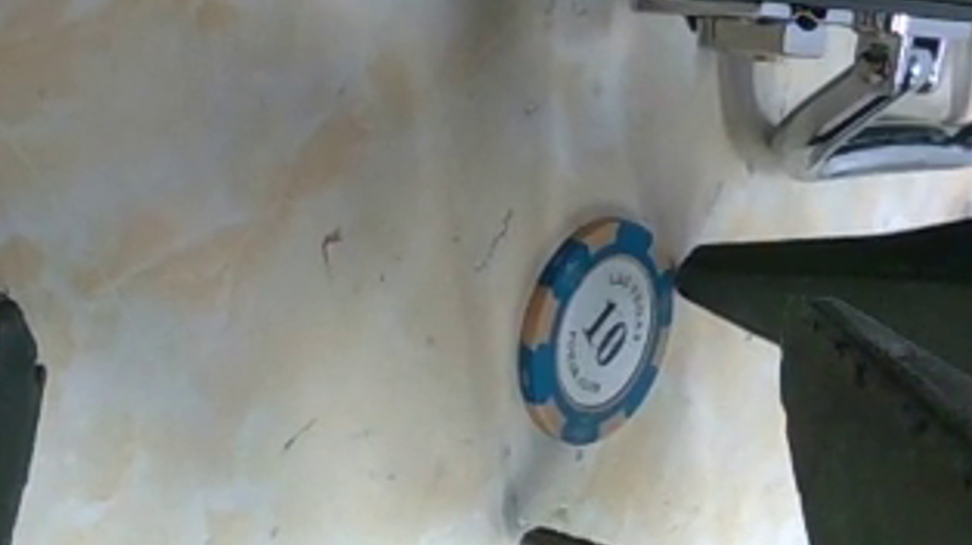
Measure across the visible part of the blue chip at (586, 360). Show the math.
Real size: about 3.9 cm
Endpoints: (564, 442), (624, 221)
Apparent size = sqrt((624 - 564)^2 + (442 - 221)^2) = 229 px
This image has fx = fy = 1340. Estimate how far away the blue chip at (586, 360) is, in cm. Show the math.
Depth = focal length * real size / apparent size = 1340 * 3.9 / 229 = 22.8 cm
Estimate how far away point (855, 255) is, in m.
0.216
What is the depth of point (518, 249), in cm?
21.6
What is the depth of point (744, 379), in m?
0.275
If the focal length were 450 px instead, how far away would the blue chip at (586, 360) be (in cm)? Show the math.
Depth = focal length * real size / apparent size = 450 * 3.9 / 229 = 7.7 cm
